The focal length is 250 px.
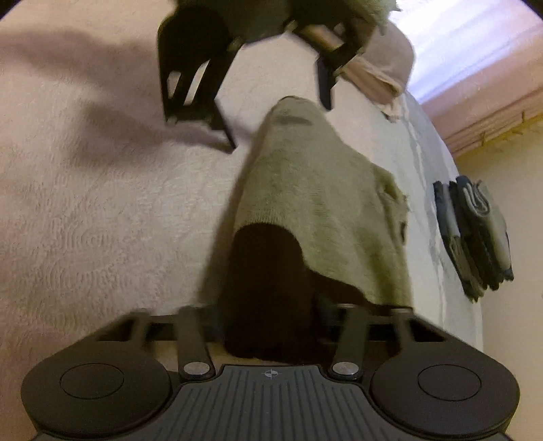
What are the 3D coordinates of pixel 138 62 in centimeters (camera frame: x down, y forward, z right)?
(-16.1, 17.9, -12.1)

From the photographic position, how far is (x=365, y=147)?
0.402 meters

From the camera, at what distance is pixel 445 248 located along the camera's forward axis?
50.9 cm

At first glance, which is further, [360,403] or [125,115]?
[125,115]

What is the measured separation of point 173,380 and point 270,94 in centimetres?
31.4

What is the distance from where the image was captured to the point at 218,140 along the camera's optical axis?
0.669 feet

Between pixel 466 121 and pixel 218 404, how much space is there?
7.697 ft

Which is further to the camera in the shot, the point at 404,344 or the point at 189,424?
the point at 404,344

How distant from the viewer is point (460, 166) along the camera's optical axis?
184.9 centimetres

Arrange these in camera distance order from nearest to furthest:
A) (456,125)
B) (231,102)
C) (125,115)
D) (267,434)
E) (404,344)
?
(267,434) < (404,344) < (125,115) < (231,102) < (456,125)

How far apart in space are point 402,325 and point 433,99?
2.097m

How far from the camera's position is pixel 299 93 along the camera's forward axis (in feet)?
1.076

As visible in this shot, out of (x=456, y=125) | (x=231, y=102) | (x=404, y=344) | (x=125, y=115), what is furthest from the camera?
(x=456, y=125)

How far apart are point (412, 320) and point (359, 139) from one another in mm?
389

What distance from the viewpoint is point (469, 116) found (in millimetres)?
1386

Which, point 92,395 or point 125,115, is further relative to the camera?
point 125,115

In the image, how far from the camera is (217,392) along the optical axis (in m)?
0.049

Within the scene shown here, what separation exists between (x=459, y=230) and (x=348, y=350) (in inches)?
25.08

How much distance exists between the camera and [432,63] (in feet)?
3.807

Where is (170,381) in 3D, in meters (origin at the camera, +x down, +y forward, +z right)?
(0.038, 0.053, -0.024)

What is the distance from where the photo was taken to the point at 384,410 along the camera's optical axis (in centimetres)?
4.1

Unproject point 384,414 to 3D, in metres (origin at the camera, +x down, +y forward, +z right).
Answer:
(0.040, 0.040, 0.026)

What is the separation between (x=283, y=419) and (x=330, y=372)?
0.79 inches
